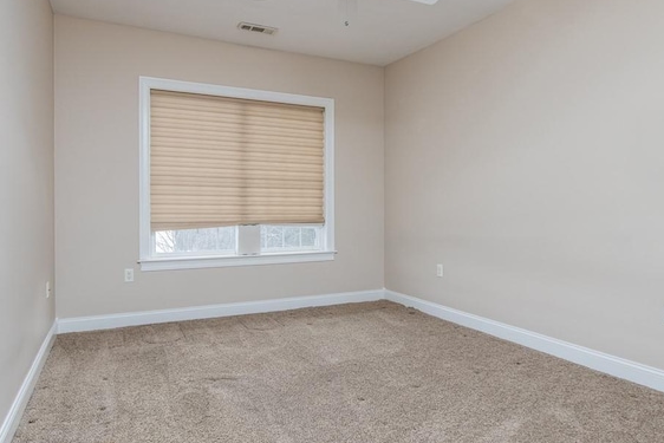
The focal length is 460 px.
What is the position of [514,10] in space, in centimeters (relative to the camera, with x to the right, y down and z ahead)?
(135, -157, 336)

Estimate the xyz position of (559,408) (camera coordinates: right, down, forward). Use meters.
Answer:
(1.16, 0.95, 2.31)

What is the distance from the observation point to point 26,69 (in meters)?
2.53

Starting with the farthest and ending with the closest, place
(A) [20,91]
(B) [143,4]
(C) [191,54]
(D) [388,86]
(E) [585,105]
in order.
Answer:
(D) [388,86]
(C) [191,54]
(B) [143,4]
(E) [585,105]
(A) [20,91]

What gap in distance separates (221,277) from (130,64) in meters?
1.99

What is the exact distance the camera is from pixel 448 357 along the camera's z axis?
10.2 ft

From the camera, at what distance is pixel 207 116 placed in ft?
13.7

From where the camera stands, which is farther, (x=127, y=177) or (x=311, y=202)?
(x=311, y=202)

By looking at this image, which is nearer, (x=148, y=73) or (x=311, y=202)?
(x=148, y=73)

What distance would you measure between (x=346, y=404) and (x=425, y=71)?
3.17 metres

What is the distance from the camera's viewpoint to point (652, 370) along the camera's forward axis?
8.43 ft

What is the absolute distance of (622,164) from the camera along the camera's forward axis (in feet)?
8.87

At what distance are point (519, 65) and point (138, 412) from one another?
3.32m

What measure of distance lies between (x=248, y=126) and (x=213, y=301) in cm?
167

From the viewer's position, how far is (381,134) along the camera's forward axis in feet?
16.3

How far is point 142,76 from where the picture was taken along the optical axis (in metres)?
3.91

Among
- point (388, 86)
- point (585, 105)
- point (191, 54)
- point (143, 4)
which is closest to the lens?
point (585, 105)

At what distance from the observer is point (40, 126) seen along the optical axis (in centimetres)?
301

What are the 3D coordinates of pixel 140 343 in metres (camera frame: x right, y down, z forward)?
(-1.42, 0.90, 3.41)

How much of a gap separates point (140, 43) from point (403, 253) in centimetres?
309

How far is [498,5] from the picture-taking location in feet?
11.1

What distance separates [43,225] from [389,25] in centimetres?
301
